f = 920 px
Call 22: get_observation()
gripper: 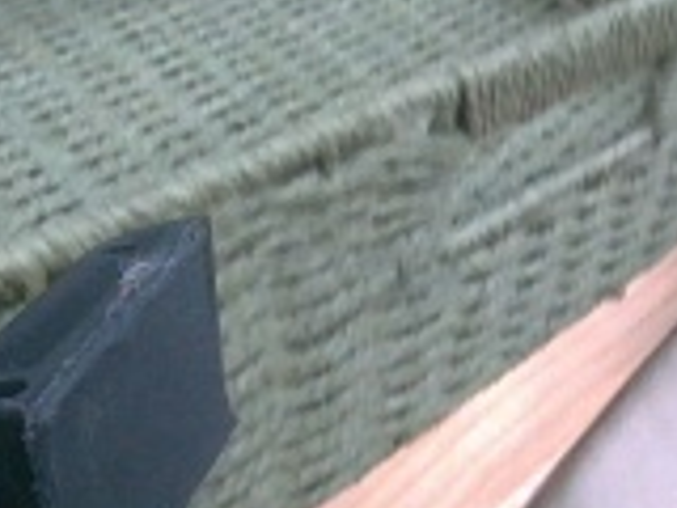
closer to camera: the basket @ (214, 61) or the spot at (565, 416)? The spot at (565, 416).
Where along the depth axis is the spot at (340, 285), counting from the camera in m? Roughly 0.191 m.
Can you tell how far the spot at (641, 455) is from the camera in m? Roughly 0.241 m.
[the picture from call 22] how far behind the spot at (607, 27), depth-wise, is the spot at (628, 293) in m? Roughly 0.106 m.
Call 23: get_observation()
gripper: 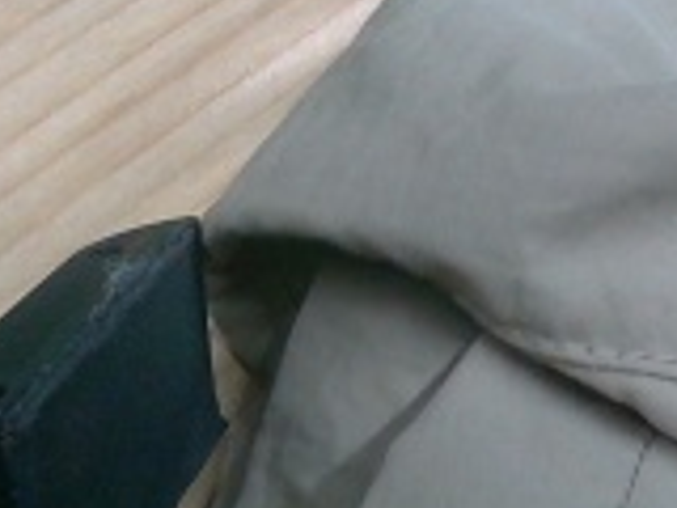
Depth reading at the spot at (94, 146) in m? Roughly 0.121 m.
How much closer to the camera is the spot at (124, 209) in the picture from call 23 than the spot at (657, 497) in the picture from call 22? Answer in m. 0.115 m.
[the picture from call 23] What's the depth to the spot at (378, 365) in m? Roughly 0.080 m.
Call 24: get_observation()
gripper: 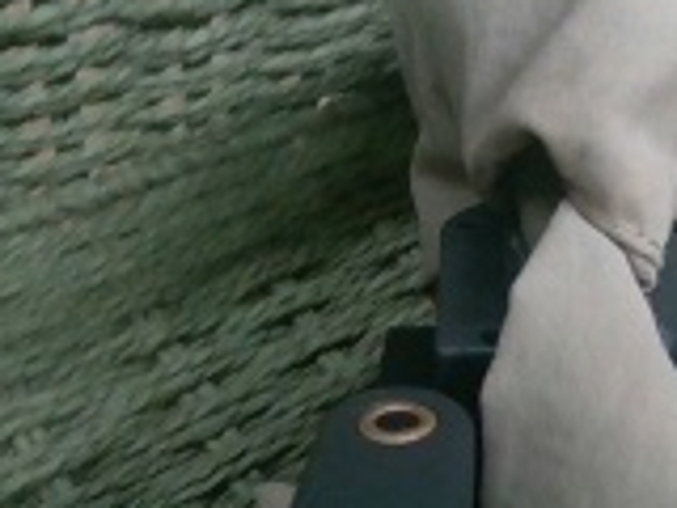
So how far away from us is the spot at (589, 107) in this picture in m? Roughly 0.094 m.
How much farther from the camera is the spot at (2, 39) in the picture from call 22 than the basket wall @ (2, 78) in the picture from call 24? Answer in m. 0.207 m.
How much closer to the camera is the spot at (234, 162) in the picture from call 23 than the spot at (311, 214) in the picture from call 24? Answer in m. 0.080 m.
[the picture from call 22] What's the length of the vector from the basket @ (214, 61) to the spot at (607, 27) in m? Roughly 0.205 m.
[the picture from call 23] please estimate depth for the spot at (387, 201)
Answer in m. Roughly 0.083 m.
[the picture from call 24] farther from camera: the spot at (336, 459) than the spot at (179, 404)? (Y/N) N.
